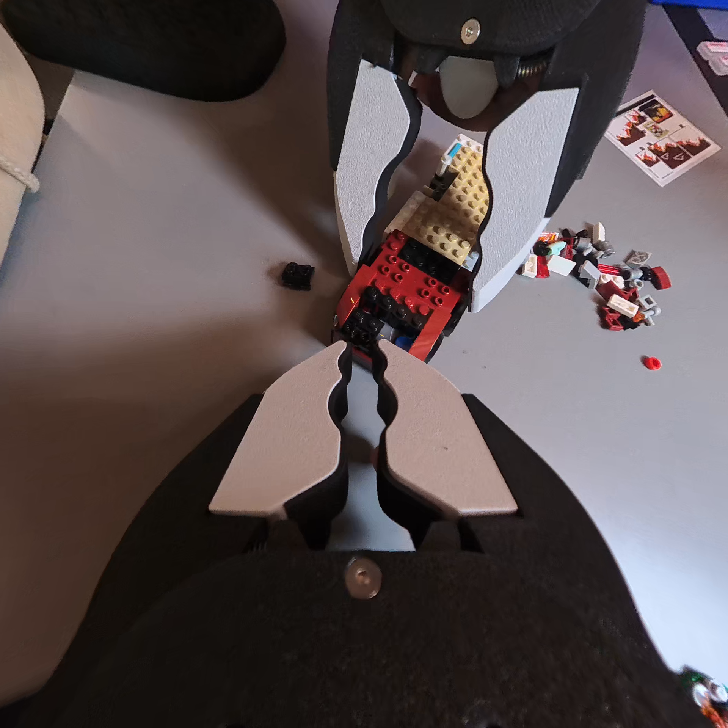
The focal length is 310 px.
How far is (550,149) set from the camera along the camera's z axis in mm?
113

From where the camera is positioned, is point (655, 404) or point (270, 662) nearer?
point (270, 662)

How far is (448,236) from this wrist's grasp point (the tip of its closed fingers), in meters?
0.091

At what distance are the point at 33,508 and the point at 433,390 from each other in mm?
175

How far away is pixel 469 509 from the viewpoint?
0.064m

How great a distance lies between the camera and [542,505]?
0.210 ft

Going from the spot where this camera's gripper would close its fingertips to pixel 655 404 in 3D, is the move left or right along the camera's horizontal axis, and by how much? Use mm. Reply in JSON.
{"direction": "right", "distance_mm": 175}

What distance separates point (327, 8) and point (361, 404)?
0.360m

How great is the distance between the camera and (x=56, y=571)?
0.409ft

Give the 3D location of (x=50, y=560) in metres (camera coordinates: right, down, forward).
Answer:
(-0.129, 0.081, 0.126)

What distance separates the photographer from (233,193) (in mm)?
197

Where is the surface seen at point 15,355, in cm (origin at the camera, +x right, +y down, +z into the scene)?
(-17.1, -0.4, 15.0)

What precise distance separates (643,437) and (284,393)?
0.204m

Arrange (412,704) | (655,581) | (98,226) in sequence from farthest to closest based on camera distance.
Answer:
(98,226) > (655,581) > (412,704)

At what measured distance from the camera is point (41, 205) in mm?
178

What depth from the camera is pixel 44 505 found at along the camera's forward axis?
5.18 inches

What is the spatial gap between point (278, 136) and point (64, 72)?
0.155 meters

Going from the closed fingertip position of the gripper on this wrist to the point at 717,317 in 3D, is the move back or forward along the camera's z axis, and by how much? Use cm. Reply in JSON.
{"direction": "forward", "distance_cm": 6.6}

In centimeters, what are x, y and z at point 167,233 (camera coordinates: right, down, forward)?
(-11.7, -7.8, 18.2)

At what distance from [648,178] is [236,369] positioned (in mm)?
349

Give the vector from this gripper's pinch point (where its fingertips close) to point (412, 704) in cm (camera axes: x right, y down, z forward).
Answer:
(0.6, 5.1, -10.6)

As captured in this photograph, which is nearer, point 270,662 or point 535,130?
point 270,662

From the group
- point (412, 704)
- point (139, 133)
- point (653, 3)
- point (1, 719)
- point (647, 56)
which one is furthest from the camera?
point (653, 3)

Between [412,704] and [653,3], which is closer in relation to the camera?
[412,704]

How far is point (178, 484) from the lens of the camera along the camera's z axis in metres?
0.068

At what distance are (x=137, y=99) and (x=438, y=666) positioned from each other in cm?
33.0

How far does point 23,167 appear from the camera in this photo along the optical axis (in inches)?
6.50
